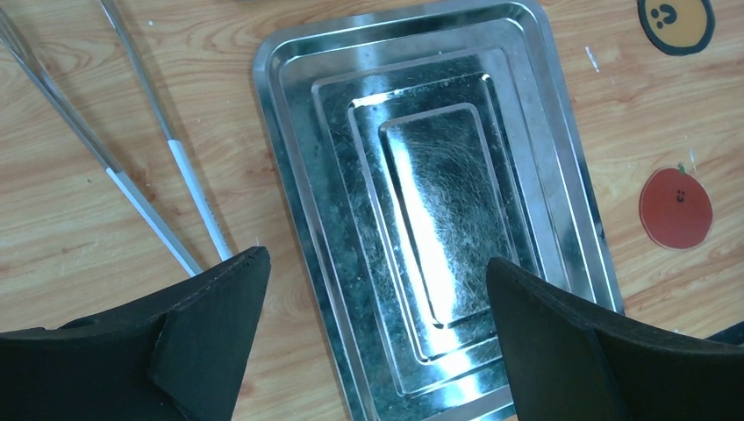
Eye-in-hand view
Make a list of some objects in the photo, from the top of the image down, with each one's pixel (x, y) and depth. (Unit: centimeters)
silver metal tray: [415, 148]; 31.3 cm
red round coaster: [676, 210]; 36.8 cm

